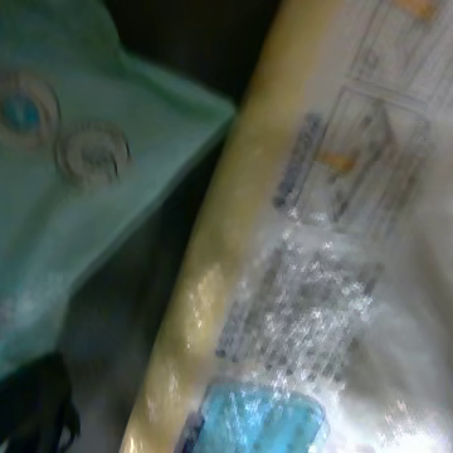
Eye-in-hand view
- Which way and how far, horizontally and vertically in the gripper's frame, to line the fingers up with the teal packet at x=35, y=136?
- You'd move 0.048 m to the left and 0.052 m up.
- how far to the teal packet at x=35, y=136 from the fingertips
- Close to 0.072 m.
